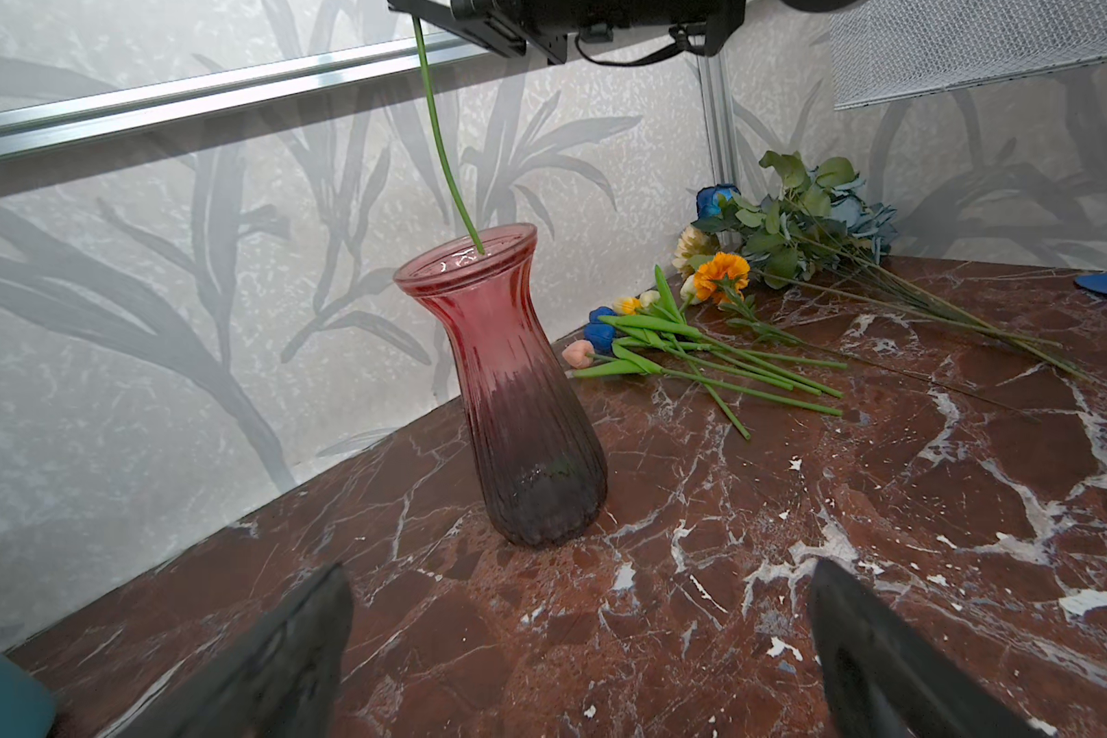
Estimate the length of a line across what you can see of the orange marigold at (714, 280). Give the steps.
Real size ≈ 7.4 cm
Edge pixels: (696, 292), (745, 261)
Apparent size = √((745 - 696)² + (292 - 261)²) = 58 px
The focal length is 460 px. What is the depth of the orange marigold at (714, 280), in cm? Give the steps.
Depth = focal length × real size / apparent size = 460 × 7.4 / 58 = 58.7 cm
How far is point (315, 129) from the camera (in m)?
0.527
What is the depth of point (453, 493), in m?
0.448
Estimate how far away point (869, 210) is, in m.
0.625
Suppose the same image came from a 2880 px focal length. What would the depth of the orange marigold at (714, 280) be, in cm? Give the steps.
Depth = focal length × real size / apparent size = 2880 × 7.4 / 58 = 367.4 cm
